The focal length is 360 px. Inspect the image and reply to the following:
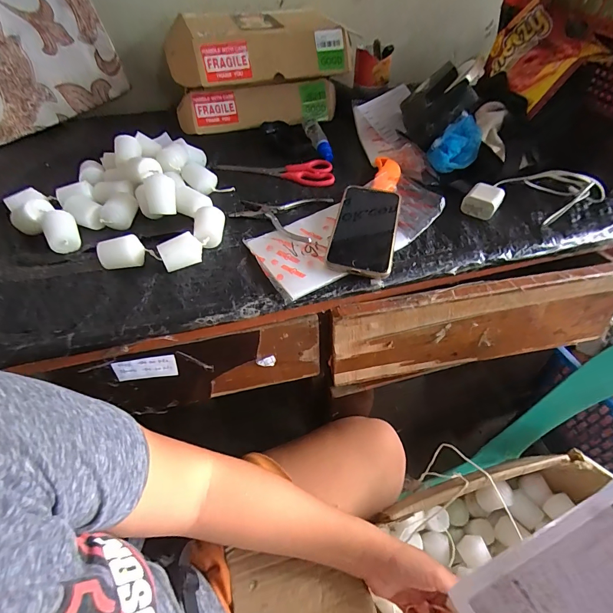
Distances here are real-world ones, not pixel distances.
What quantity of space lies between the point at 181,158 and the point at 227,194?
0.272 ft

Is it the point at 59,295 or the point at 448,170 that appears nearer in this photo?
the point at 59,295

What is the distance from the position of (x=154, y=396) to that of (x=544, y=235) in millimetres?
552

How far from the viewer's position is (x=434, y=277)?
0.445 metres

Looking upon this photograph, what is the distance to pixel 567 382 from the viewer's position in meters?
0.492

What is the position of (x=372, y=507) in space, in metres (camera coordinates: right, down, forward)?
(0.088, 0.267, 0.474)

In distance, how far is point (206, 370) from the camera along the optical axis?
17.57 inches

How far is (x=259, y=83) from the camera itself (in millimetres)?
623

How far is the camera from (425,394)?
0.777 metres

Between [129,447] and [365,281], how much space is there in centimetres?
28.7

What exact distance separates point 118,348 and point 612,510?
19.11 inches

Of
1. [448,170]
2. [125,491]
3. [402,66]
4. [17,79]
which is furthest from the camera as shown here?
[402,66]

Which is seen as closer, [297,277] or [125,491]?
[125,491]

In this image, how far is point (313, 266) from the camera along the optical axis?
428 mm

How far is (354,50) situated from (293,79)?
0.209 m

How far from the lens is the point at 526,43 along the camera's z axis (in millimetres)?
623

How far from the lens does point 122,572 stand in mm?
237

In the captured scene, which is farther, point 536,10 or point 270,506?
point 536,10

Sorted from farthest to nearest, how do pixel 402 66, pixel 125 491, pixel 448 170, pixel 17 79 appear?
1. pixel 402 66
2. pixel 17 79
3. pixel 448 170
4. pixel 125 491

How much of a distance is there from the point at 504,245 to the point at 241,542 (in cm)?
46.5

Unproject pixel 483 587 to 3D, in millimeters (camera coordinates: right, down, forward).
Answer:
(170, 272, 344)

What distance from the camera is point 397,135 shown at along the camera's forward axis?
653mm

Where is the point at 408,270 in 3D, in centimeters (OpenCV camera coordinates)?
(12.3, -4.4, 43.2)
